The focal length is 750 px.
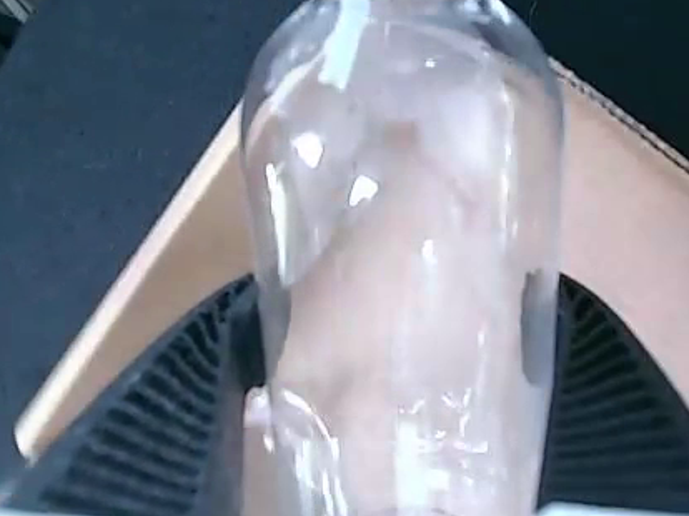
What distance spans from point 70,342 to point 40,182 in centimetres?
6.2

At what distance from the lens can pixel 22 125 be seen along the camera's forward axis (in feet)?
0.974

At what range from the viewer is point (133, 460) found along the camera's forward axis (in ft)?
0.316

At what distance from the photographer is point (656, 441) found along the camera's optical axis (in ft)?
0.310

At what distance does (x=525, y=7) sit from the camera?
18.1 centimetres

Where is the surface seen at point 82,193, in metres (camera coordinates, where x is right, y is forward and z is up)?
(-0.096, 0.280, 0.024)

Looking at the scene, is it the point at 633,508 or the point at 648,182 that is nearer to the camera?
the point at 633,508

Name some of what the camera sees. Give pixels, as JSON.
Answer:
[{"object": "bottle", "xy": [393, 220]}]

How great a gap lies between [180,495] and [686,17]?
0.142m

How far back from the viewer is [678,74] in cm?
16.4

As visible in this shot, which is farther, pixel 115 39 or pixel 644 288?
pixel 115 39

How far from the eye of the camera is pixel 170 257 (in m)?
0.192

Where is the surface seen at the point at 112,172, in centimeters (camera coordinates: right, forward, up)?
(-8.2, 27.1, 3.1)

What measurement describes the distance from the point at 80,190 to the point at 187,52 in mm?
70

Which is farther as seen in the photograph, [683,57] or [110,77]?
[110,77]

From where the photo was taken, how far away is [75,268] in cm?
28.5

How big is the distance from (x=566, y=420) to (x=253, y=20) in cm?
17.3

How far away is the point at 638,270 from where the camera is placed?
17.5cm
